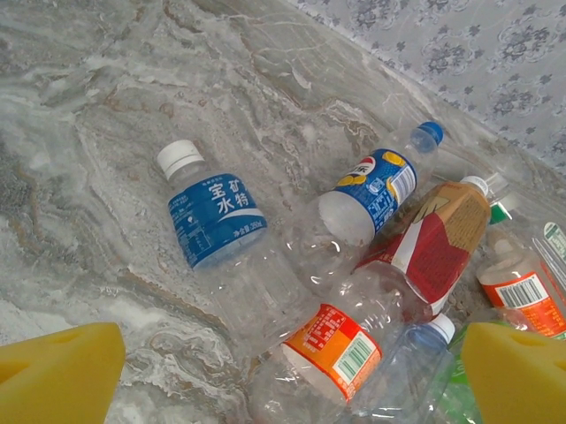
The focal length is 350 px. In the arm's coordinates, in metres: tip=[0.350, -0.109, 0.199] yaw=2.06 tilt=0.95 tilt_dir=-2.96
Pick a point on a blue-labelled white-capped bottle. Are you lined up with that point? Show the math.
Blue-labelled white-capped bottle: at (212, 216)
Going straight down, the gripper lands at: (192, 362)
Gap right in the image ≈ -0.005 m (measured parallel to the ground, though from here the point appears right of the landing spot)
Gap up in the image ≈ 0.086 m
Image right, in the arm's axes = (cos(yaw), sin(yaw)) = (cos(2.06), sin(2.06)) = (-0.470, 0.883)
Image up, in the arm's axes = (-sin(yaw), cos(yaw)) = (-0.883, -0.470)
Move = gap right × image right + gap up × image up = -0.005 × (-0.470, 0.883) + 0.086 × (-0.883, -0.470) = (-0.074, -0.045) m
New position = tip + move = (0.350, -0.109) + (-0.074, -0.045) = (0.276, -0.154) m
Length of the move = √((-0.074)² + (-0.045)²) = 0.087 m
Lined up (within 0.02 m)? 0.087 ≥ 0.02, so no
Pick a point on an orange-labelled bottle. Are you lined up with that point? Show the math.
Orange-labelled bottle: at (334, 340)
Going straight down, the gripper lands at: (192, 362)
Gap right in the image ≈ 0.084 m
Gap up in the image ≈ 0.014 m
Image right, in the arm's axes = (cos(yaw), sin(yaw)) = (cos(2.06), sin(2.06)) = (-0.470, 0.883)
Image up, in the arm's axes = (-sin(yaw), cos(yaw)) = (-0.883, -0.470)
Move = gap right × image right + gap up × image up = 0.084 × (-0.470, 0.883) + 0.014 × (-0.883, -0.470) = (-0.052, 0.068) m
New position = tip + move = (0.350, -0.109) + (-0.052, 0.068) = (0.298, -0.041) m
Length of the move = √((-0.052)² + 0.068²) = 0.086 m
Lined up (within 0.02 m)? 0.086 ≥ 0.02, so no
